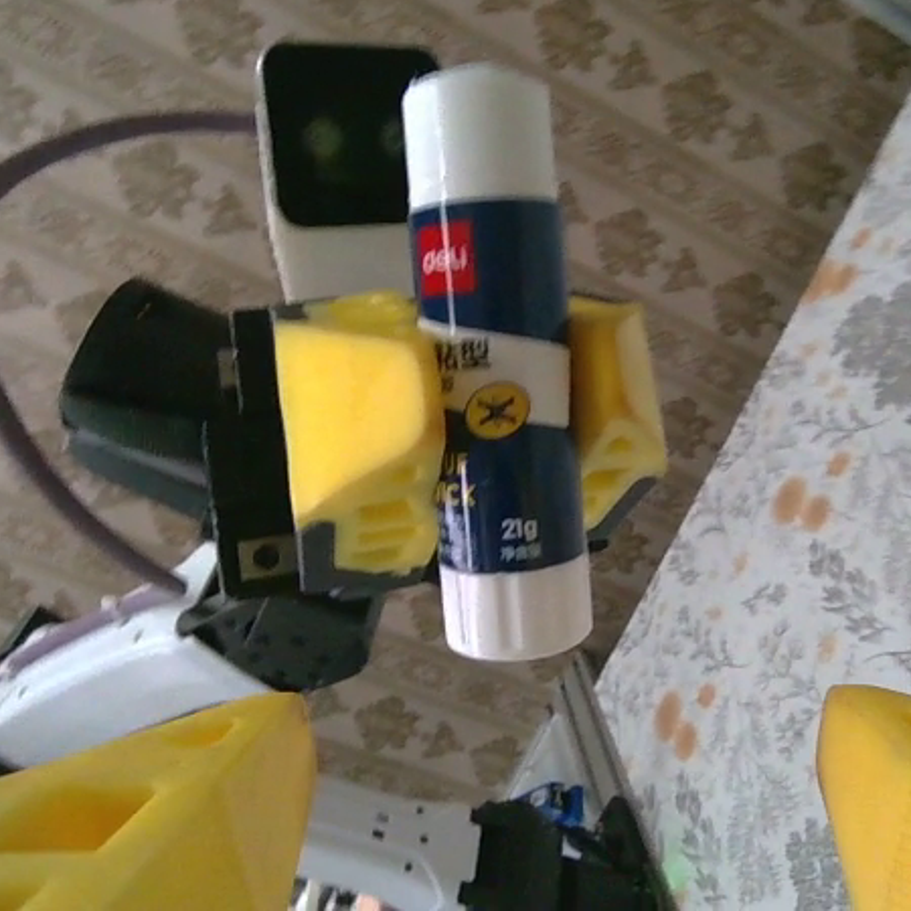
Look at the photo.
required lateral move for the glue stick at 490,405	Left.
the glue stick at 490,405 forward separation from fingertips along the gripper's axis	39 millimeters.
